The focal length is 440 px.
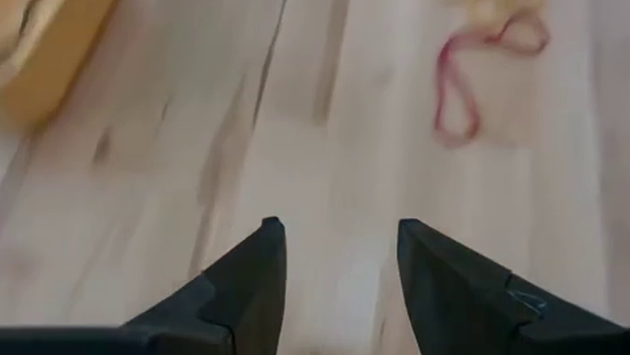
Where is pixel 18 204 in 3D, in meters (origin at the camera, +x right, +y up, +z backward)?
(-0.165, -0.015, -0.235)

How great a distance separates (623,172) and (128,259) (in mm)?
310

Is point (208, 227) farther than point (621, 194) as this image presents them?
No

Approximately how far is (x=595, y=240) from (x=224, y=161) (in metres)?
0.23

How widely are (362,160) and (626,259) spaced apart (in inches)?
6.66

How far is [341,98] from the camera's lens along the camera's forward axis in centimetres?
28.0

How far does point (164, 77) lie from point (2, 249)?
13.2 cm

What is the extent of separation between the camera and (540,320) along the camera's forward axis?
61 mm

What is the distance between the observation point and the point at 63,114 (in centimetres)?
25.5

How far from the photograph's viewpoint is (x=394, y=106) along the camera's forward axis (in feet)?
0.93

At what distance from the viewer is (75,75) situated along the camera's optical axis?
264 mm

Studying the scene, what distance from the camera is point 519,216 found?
26.7cm

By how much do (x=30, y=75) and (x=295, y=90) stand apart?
0.15 metres

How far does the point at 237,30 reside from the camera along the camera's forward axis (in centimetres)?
28.8

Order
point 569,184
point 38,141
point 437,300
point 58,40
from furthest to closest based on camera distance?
point 569,184
point 38,141
point 58,40
point 437,300

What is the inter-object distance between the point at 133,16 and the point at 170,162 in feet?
0.36

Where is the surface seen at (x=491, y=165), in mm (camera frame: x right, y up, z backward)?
(111, 8, -276)

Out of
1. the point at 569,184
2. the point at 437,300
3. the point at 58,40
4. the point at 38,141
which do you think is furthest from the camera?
the point at 569,184

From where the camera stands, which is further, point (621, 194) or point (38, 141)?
point (621, 194)

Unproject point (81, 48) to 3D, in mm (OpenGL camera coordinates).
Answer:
(-140, 77, -253)

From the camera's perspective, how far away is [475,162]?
10.83 inches

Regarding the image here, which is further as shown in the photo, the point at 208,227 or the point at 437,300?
the point at 208,227

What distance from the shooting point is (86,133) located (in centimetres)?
25.3
